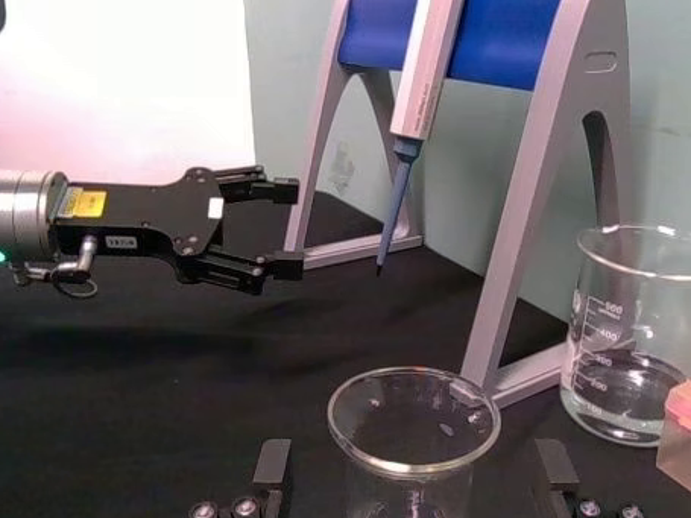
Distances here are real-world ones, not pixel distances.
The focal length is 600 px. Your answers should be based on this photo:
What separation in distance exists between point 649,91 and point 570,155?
0.086 metres

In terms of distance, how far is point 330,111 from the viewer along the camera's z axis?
569 mm

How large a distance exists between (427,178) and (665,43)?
0.305 meters

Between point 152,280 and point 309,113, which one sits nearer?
point 152,280

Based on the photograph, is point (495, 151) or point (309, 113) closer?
point (495, 151)

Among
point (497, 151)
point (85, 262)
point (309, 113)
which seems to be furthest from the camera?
point (309, 113)

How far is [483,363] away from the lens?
37.9 centimetres

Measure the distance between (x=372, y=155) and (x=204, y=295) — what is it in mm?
302

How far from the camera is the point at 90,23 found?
3.106 ft

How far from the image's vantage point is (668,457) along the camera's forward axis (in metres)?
0.328

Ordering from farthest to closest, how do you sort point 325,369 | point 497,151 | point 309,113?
point 309,113 → point 497,151 → point 325,369

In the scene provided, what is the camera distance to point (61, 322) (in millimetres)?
516

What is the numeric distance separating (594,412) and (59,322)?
0.426 metres

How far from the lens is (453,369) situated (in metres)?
0.437

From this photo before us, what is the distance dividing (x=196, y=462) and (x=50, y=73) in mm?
809

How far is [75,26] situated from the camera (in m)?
0.940

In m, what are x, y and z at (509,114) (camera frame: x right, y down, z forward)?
(0.148, -0.130, 0.530)

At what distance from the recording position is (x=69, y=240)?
37.0cm

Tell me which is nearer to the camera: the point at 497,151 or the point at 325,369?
the point at 325,369

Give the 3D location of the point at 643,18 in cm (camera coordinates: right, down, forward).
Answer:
(20.3, -16.4, 39.5)

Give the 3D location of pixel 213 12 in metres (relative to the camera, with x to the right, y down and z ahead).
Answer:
(-0.217, -0.408, 1.009)

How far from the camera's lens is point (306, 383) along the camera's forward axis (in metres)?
0.425

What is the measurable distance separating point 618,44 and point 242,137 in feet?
2.760
